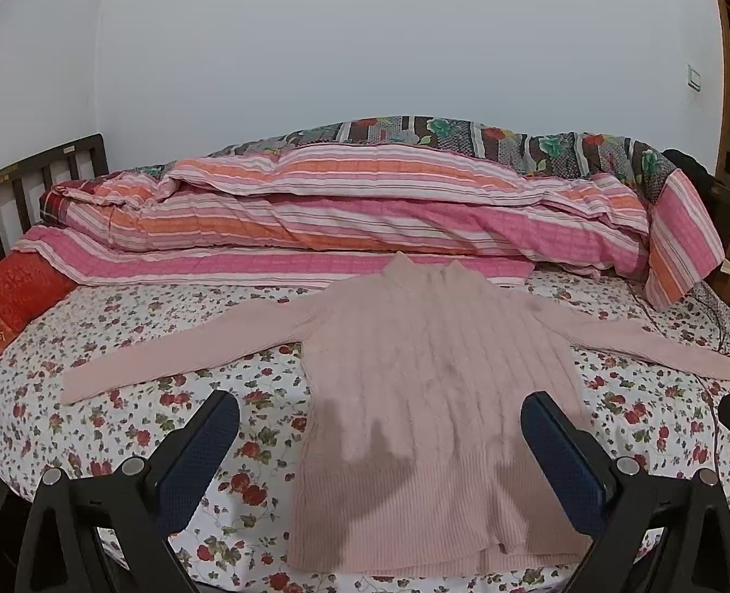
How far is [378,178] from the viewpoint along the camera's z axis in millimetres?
603

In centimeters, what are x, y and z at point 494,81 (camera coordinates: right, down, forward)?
(31.4, -53.7, 67.3)

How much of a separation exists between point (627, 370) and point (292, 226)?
62.5cm

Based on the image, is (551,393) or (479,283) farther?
(479,283)

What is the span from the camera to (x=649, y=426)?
0.930 ft

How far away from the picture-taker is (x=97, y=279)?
0.596 metres

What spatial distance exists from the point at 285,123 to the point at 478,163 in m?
0.500

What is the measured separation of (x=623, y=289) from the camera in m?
0.600

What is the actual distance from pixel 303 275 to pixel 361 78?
0.518m

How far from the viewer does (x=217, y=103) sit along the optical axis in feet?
2.573

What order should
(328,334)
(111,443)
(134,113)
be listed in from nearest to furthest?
1. (111,443)
2. (328,334)
3. (134,113)

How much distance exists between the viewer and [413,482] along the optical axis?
0.917 ft

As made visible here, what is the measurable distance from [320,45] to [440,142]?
40.8 cm

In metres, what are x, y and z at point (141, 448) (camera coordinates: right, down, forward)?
(-0.250, 0.167, 0.287)

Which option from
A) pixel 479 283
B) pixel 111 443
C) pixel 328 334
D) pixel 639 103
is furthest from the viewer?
pixel 639 103

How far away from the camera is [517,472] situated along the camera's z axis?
10.84 inches

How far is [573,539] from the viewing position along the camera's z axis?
8.60 inches

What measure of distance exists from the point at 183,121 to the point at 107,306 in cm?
62.5

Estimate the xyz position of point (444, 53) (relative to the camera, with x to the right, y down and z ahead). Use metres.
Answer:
(0.185, -0.595, 0.654)

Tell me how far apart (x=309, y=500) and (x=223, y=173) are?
0.623 metres

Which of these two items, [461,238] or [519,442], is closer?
[519,442]

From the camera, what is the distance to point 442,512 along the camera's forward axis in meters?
0.256

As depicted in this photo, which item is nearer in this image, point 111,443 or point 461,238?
point 111,443
